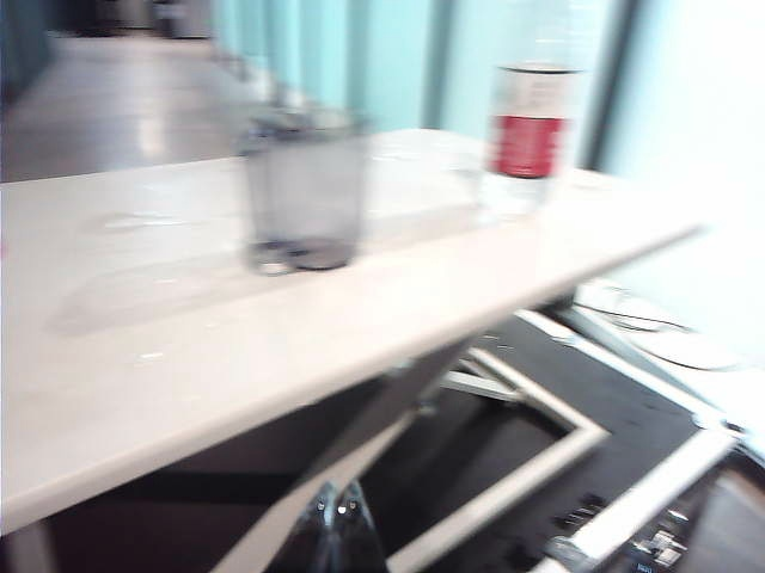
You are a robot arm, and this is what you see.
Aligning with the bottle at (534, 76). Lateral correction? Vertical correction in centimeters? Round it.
12 right, then 1 up
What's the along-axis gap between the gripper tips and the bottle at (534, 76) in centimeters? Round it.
42
